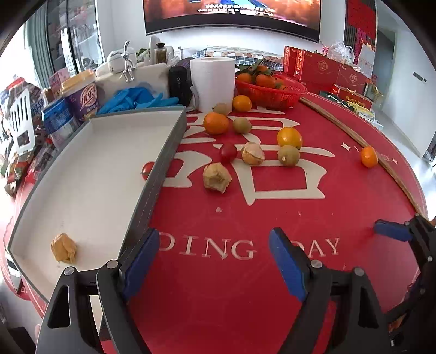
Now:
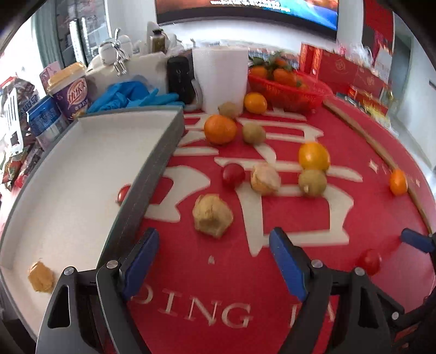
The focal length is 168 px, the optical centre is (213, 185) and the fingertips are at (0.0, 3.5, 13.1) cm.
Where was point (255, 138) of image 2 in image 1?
[243, 128]
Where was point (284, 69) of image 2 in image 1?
[264, 74]
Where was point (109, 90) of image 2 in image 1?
[118, 95]
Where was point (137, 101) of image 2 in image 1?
[144, 104]
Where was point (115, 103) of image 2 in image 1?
[124, 105]
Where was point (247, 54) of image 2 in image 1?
[234, 64]
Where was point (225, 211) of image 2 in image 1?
[226, 174]
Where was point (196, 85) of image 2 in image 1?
[194, 91]
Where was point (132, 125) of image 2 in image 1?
[142, 123]
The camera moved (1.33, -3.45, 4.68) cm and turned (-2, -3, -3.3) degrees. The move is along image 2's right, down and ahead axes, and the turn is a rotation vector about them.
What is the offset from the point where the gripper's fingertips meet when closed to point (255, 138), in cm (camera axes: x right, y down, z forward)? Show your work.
Match in image 1: (243, 128)
Lens distortion: too large to triangulate
Depth by eye ≈ 17.0 cm
Right of the camera ≈ 4.4 cm
Down from the camera ≈ -5.1 cm
From the fingertips = (right, down, depth) − fingertips = (4.4, -5.1, 17.0) − (0.0, 3.5, 13.1) = (4.4, -8.6, 3.9) cm
Would closing now pinch that exact spot? no
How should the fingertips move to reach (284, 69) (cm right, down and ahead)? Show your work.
Match in image 1: (264, 74)
Lens distortion: too large to triangulate
Depth by eye ≈ 20.3 cm
Right of the camera ≈ 11.3 cm
Down from the camera ≈ -18.7 cm
From the fingertips = (right, down, depth) − fingertips = (11.3, -18.7, 20.3) − (0.0, 3.5, 13.1) = (11.3, -22.2, 7.2) cm
Would closing now pinch that exact spot? no
